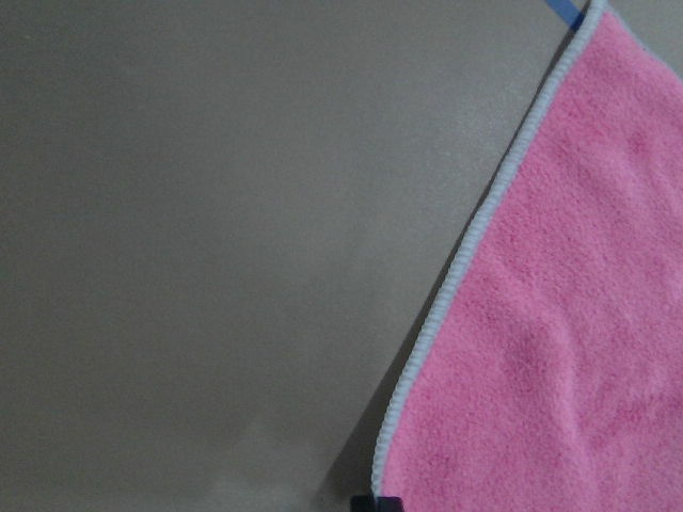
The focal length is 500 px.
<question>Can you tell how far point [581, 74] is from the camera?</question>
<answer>Approximately 8.7 inches.</answer>
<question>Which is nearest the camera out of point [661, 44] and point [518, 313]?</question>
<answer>Point [518, 313] is in front.</answer>
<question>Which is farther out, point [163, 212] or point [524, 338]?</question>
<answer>It's point [524, 338].</answer>
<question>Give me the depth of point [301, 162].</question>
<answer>Maybe 7.0 inches.</answer>
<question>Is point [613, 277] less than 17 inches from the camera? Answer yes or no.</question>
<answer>Yes.</answer>
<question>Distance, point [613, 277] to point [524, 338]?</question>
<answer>Around 2.2 inches, point to point.</answer>
